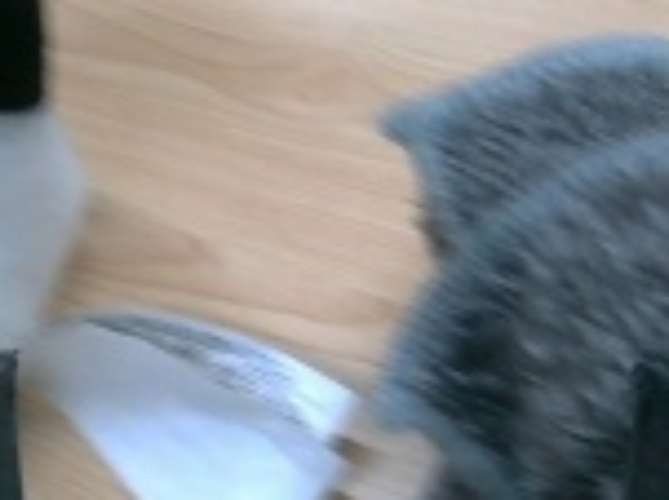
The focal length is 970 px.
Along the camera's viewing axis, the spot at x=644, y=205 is 13 cm out.
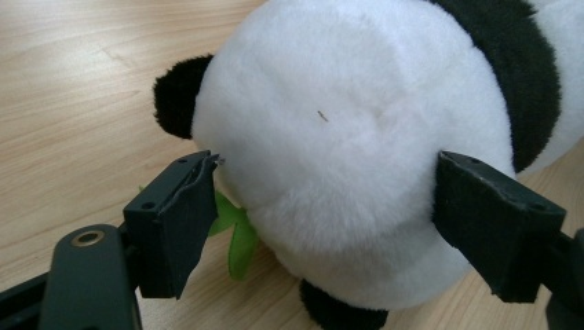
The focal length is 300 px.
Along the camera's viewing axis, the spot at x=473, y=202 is 8 cm out.
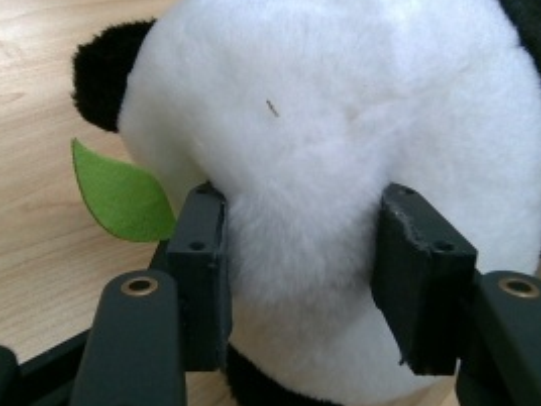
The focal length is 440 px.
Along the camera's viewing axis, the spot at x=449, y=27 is 11 cm out.
